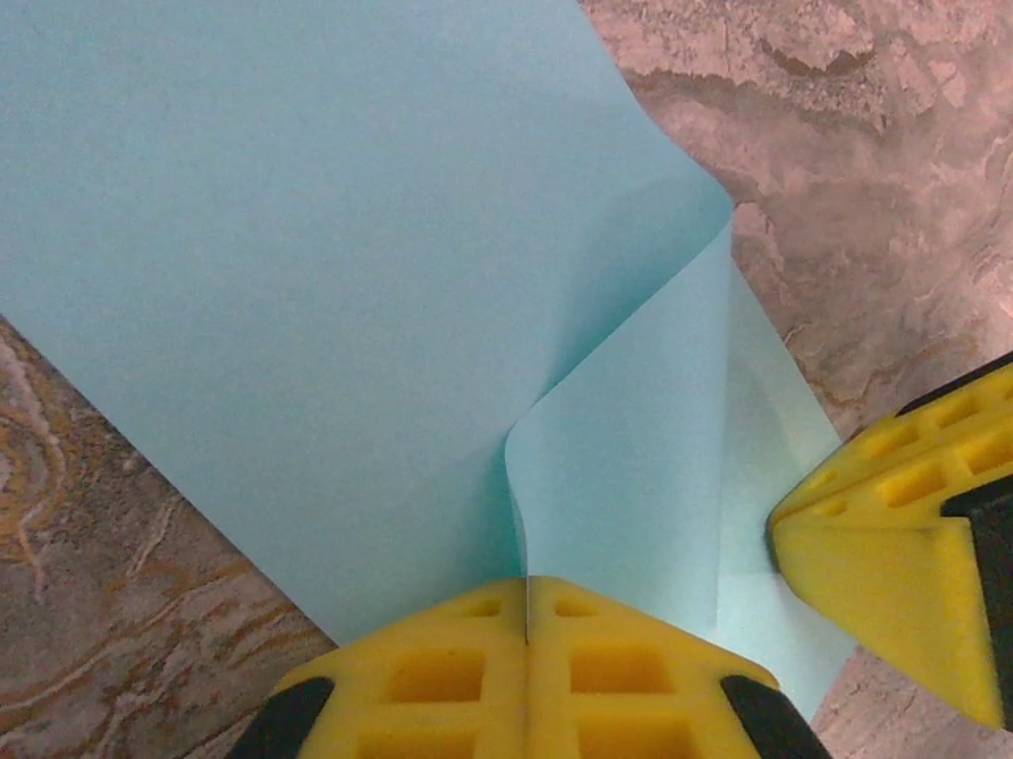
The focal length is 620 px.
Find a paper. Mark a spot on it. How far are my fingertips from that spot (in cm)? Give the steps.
Where the fingertips would meet: at (523, 613), depth: about 9.3 cm
Paper: at (318, 237), depth: about 8.6 cm
Ahead = object depth - fingertip depth = 8.6 - 9.3 = -0.7 cm
Right of the fingertips: about -2.9 cm
Down from the fingertips: about -5.5 cm
Total distance = sqrt(ahead^2 + right^2 + down^2) = sqrt((-0.7)^2 + (-2.9)^2 + (-5.5)^2) = 6.3 cm
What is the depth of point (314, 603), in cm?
8.4
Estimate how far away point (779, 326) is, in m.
0.129
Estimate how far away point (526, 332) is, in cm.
10.1
